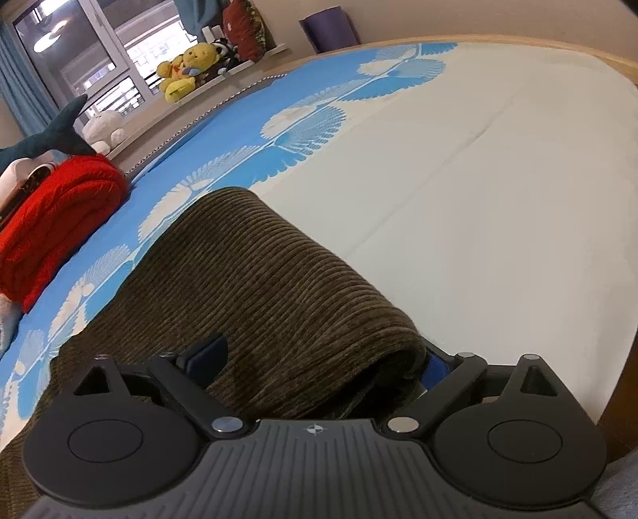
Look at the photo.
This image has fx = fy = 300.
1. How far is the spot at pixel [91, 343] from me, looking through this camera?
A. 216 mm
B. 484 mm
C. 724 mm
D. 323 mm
A. 216 mm
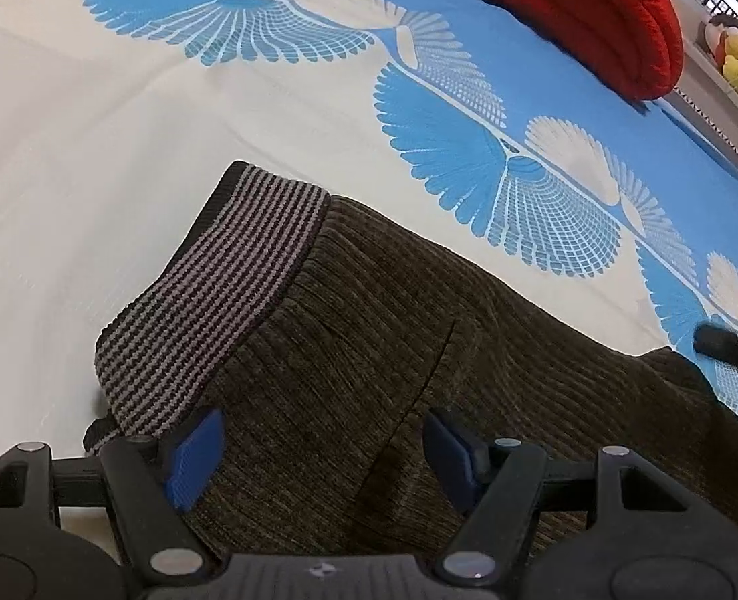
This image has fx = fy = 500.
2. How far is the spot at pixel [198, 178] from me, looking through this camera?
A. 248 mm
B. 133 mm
A. 248 mm
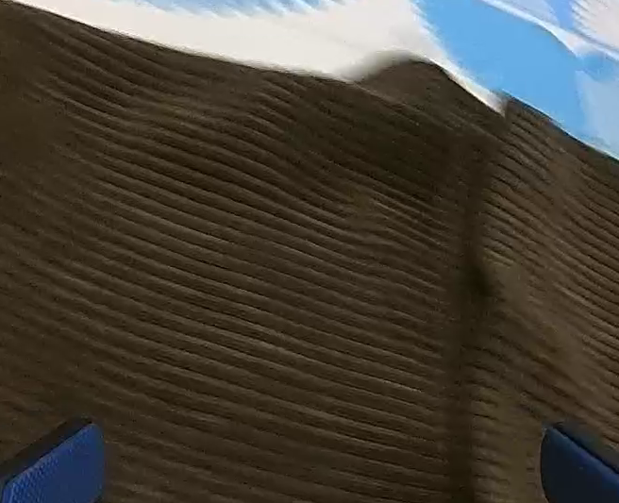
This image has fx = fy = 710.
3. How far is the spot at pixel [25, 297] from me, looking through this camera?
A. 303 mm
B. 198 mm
B. 198 mm
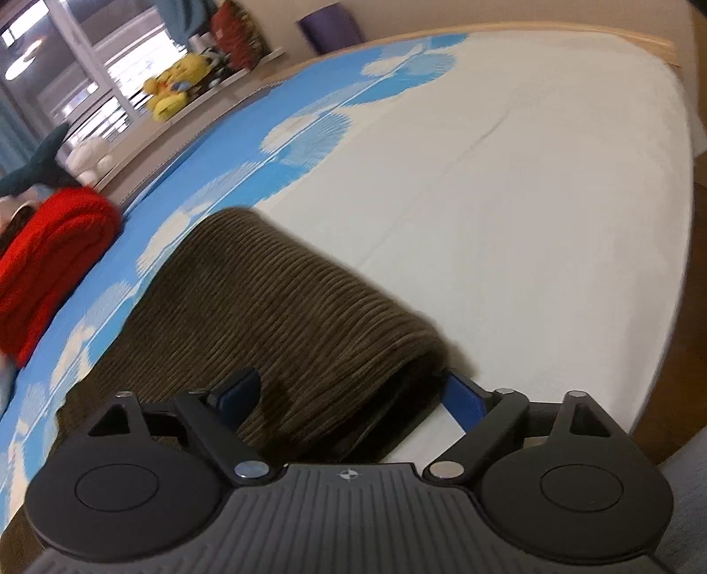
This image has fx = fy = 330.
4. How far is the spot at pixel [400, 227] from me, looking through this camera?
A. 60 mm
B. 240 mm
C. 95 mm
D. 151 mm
B. 240 mm
